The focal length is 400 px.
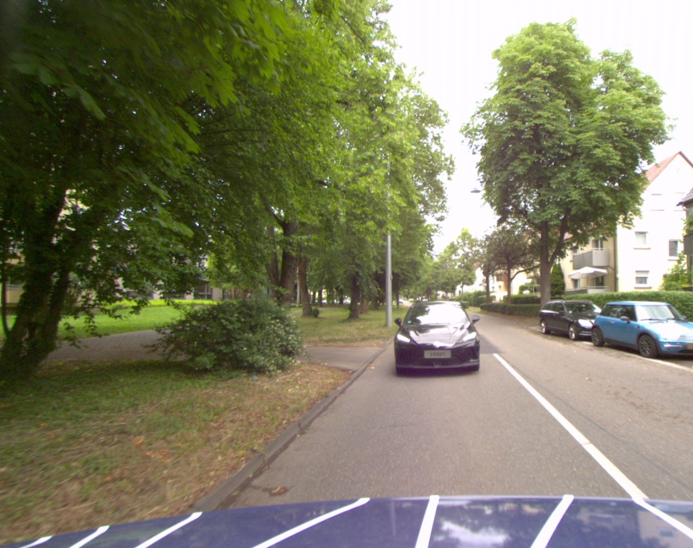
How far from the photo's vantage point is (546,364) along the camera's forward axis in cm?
861

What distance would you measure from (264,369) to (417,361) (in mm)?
2879

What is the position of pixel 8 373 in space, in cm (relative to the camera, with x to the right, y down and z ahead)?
(-490, 155, 725)

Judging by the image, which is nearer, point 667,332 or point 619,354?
point 667,332

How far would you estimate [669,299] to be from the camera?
35.2ft

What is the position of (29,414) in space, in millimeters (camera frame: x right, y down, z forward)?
(-3883, 1823, 6042)

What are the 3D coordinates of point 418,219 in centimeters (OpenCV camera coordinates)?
(722, -511, 3728)

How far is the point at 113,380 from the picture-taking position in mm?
8229

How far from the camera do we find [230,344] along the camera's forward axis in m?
8.23

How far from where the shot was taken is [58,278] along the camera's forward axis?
21.6 feet

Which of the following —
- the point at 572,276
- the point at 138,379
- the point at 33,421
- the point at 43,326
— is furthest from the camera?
the point at 572,276

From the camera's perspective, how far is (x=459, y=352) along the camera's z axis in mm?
7834

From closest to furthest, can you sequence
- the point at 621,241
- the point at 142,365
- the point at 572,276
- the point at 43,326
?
the point at 43,326, the point at 142,365, the point at 621,241, the point at 572,276

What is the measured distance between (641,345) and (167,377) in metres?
10.6

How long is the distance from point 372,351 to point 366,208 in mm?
4611

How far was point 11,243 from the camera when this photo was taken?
22.0 ft

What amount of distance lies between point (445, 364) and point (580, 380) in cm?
274

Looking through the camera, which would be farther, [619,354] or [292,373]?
[619,354]

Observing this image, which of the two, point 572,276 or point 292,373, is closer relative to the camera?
point 292,373

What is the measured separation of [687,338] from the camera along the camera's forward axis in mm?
7652

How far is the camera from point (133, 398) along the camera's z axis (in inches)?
265

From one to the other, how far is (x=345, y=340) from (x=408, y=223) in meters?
23.2

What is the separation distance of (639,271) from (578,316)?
59.2 ft
